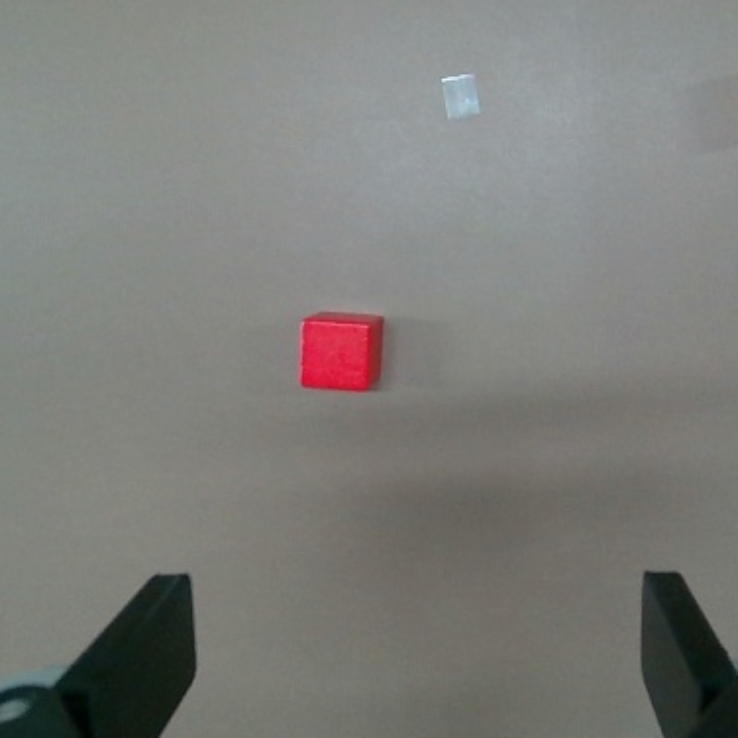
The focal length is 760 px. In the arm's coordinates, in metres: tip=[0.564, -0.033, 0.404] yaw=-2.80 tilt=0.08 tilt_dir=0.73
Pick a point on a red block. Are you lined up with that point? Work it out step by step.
Red block: at (340, 350)
Going straight down, the gripper lands at: (495, 320)
Offset right in the image: about -0.106 m
Offset up in the image: about -0.013 m
Image right, in the arm's axes = (cos(yaw), sin(yaw)) = (cos(-2.80), sin(-2.80)) = (-0.942, -0.335)
Image up, in the arm's axes = (-sin(yaw), cos(yaw)) = (0.335, -0.942)
Move = offset right * image right + offset up * image up = -0.106 * (-0.942, -0.335) + (-0.013) * (0.335, -0.942) = (0.095, 0.048) m
Goal = tip + move = (0.564, -0.033) + (0.095, 0.048) = (0.659, 0.015) m
Distance to move = sqrt(0.095^2 + 0.048^2) = 0.106 m
Lined up (within 0.02 m)? 0.106 >= 0.02, so no
